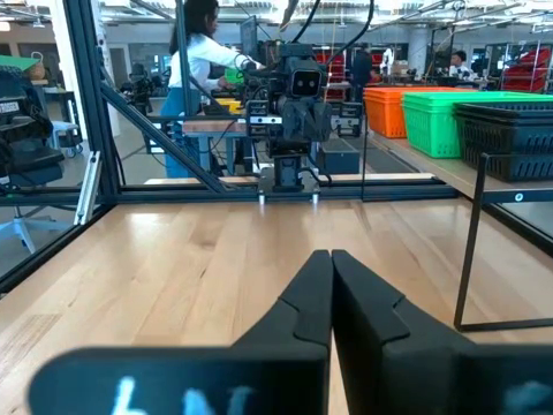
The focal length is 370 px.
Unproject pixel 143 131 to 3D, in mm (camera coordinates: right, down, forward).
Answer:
(-259, -148, 736)

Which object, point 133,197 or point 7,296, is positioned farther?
point 133,197

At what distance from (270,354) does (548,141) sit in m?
0.365

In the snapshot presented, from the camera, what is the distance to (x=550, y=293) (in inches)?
16.56

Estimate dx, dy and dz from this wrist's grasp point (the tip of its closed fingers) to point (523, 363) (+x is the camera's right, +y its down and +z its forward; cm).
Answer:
(0.6, -0.3, -7.6)

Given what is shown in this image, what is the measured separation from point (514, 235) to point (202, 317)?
1.631 ft

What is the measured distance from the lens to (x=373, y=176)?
33.56 inches

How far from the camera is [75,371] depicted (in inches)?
1.36

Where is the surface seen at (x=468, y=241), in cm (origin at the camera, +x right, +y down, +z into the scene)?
(18.4, 3.2, 34.3)

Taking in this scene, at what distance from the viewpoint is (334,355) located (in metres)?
0.338

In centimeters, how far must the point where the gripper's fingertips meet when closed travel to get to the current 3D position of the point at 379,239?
49.3

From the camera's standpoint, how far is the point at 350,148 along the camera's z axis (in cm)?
264.8

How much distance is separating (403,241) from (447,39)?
456.2cm

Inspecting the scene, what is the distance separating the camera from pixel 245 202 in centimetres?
76.3

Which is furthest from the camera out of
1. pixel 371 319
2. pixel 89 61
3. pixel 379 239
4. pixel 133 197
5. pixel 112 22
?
pixel 112 22

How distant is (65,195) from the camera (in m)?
0.803

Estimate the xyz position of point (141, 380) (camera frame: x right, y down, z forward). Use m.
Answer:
(-0.012, 0.016, 0.034)

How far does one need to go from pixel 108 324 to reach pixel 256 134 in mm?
343

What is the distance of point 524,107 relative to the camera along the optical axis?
39.3cm

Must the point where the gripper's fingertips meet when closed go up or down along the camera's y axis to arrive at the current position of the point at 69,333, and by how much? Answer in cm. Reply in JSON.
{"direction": "down", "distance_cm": 11.3}

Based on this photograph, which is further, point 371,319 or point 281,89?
point 281,89

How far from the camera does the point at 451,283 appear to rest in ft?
1.488

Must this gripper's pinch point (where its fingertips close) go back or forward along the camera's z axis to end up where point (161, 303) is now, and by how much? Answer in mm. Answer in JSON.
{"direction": "forward", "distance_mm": 330}

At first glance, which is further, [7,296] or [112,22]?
[112,22]

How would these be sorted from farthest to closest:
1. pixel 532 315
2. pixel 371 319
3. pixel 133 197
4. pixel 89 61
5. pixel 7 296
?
pixel 133 197 > pixel 89 61 > pixel 7 296 > pixel 532 315 > pixel 371 319

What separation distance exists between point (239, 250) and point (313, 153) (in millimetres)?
295

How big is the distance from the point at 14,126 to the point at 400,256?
86.6cm
